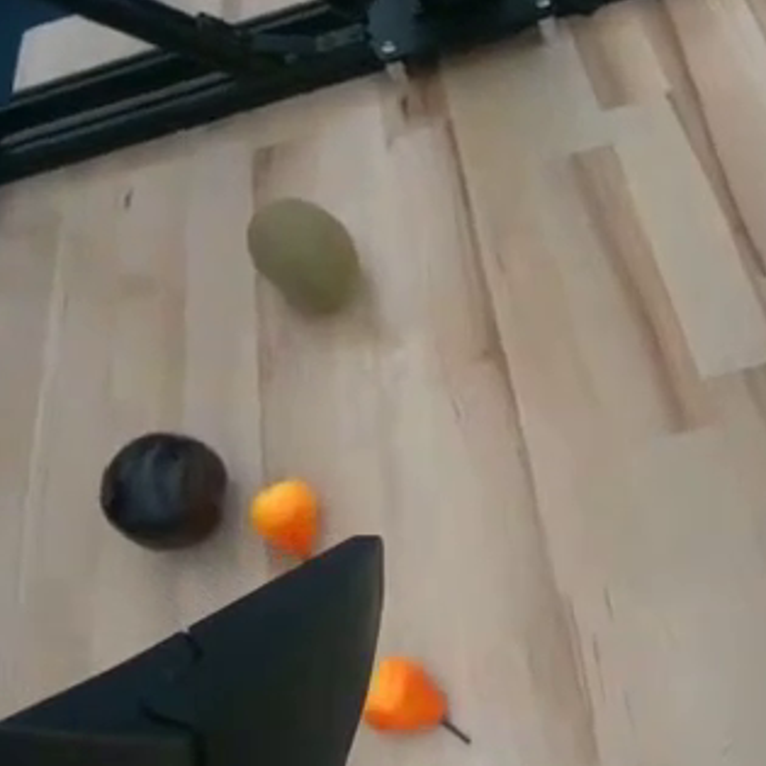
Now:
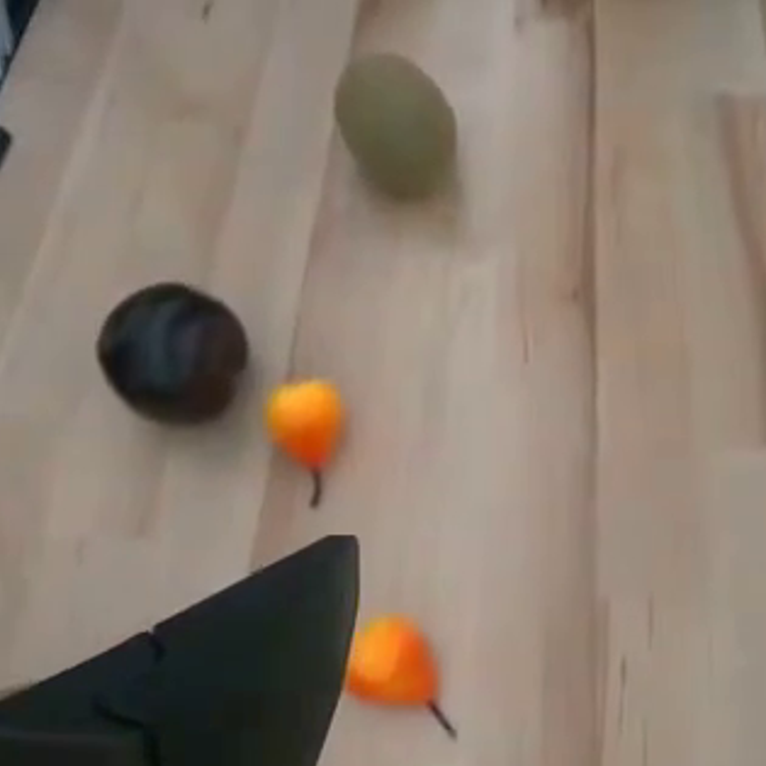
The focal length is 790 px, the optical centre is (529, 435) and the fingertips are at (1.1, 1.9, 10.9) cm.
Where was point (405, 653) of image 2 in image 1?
[411, 686]
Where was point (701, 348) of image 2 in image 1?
[600, 367]
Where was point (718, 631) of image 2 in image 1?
[669, 598]
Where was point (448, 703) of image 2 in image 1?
[458, 718]
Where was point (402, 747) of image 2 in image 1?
[426, 762]
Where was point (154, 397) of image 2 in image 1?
[156, 531]
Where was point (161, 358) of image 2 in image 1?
[154, 497]
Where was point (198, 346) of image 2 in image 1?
[182, 479]
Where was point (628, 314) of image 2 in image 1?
[534, 357]
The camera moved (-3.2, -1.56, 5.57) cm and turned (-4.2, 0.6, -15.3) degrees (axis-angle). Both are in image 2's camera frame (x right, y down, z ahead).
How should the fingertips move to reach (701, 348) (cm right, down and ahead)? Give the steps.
Same point in image 1: (600, 367)
Lens distortion: small
Without the rotation = (600, 367) rotated by (4.2, -0.6, 15.3) degrees = (616, 329)
Shift in x = 616 - 701 = -85 px
Pixels from centre = 616 - 529 = 87 px
Depth = (focal length · move right - pixels from centre · move ahead) / shift = (790 · (-3.2) - 87 · 5.57) / (-85) = (-2528 - 484.59) / (-85) = -3012.59 / (-85) = 35.4 cm
Right of the camera = (x - centre x) · depth / focal length = (701 - 529) · 35.4 / 790 = 7.7 cm
Down from the camera = (y - centre y) · depth / focal length = (348 - 435) · 35.4 / 790 = -3.9 cm
Offset = (right, down, depth) - fingertips = (7.7, -3.9, 35.4) - (1.1, 1.9, 10.9) = (6.6, -5.8, 24.5) cm
Between the fingers? no
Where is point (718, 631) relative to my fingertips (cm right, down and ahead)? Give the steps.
Same point in image 1: (669, 598)
Lens distortion: small
Without the rotation = (669, 598) rotated by (4.2, -0.6, 15.3) degrees = (619, 568)
Shift in x = 619 - 718 = -99 px
Pixels from centre = 619 - 529 = 90 px
Depth = (focal length · move right - pixels from centre · move ahead) / shift = (790 · (-3.2) - 90 · 5.57) / (-99) = (-2528 - 501.3) / (-99) = -3029.3 / (-99) = 30.6 cm
Right of the camera = (x - centre x) · depth / focal length = (718 - 529) · 30.6 / 790 = 7.3 cm
Down from the camera = (y - centre y) · depth / focal length = (631 - 435) · 30.6 / 790 = 7.6 cm
Offset = (right, down, depth) - fingertips = (7.3, 7.6, 30.6) - (1.1, 1.9, 10.9) = (6.2, 5.7, 19.7) cm
Between the fingers? no
